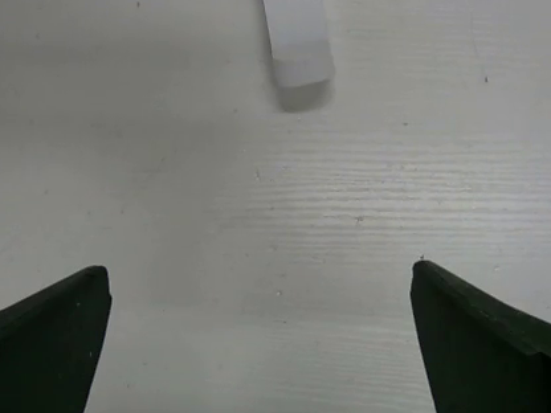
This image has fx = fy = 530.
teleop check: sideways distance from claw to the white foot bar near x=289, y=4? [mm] 12 millimeters to the right
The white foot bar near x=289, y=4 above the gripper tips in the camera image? yes
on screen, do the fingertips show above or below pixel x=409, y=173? below
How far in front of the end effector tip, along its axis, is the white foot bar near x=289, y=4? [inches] 6.7 inches
